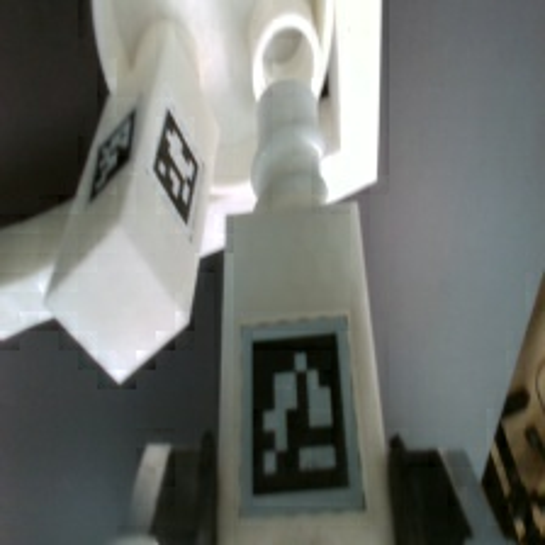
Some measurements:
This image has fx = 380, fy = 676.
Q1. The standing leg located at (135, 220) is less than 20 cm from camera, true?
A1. Yep.

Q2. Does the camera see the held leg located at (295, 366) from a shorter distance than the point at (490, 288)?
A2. Yep.

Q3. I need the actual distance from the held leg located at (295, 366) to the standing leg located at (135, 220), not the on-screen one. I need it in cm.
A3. 7.5 cm.

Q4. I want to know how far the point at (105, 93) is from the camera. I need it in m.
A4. 0.203 m.

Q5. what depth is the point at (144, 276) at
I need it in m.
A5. 0.132 m.

